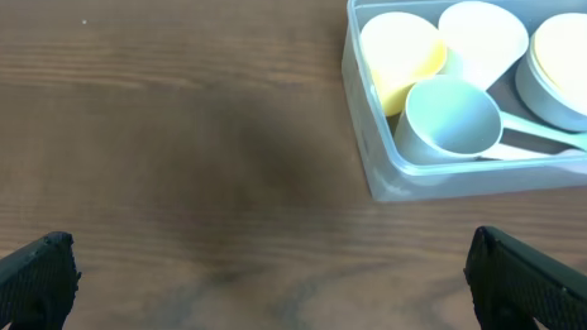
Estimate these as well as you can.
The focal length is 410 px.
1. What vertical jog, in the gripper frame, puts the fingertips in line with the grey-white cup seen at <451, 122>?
0.101 m down
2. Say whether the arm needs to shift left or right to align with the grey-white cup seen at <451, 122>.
right
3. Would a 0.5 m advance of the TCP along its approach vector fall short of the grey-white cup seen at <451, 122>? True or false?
false
